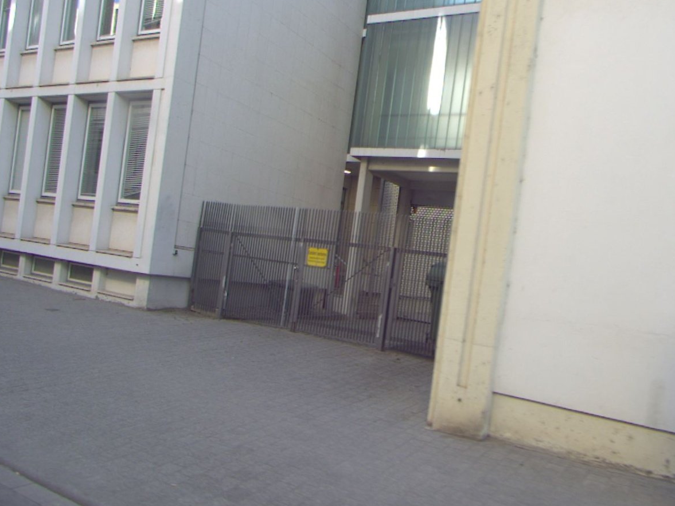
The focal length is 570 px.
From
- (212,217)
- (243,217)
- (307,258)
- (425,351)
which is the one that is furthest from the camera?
(243,217)

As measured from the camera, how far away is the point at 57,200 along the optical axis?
39.9 ft

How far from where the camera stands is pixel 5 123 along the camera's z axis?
13.7 metres

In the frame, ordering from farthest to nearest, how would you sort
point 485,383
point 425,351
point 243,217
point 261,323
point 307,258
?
point 243,217 > point 261,323 > point 307,258 > point 425,351 > point 485,383

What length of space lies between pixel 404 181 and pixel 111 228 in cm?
818

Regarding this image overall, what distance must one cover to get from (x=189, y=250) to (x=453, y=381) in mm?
7406

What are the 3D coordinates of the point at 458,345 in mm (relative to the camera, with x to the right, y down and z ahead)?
(1114, 819, 5081)

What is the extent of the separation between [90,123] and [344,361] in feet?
26.2

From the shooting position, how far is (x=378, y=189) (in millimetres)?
17167

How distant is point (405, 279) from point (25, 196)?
352 inches

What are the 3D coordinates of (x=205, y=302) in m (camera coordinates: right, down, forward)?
(-2.50, 0.94, 11.06)

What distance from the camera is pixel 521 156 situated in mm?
4971

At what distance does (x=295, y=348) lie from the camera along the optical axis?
857cm

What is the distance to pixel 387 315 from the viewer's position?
8841 mm

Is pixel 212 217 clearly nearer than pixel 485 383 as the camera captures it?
No

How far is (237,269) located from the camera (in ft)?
40.5

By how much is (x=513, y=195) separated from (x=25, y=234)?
11494 millimetres

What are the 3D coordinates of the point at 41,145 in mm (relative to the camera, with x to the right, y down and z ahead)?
(-6414, -2234, 13015)

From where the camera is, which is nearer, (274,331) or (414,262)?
(414,262)

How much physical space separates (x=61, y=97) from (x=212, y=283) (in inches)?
197

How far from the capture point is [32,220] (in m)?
13.0

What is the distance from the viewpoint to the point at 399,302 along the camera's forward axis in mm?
8764

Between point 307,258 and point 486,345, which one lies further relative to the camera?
point 307,258
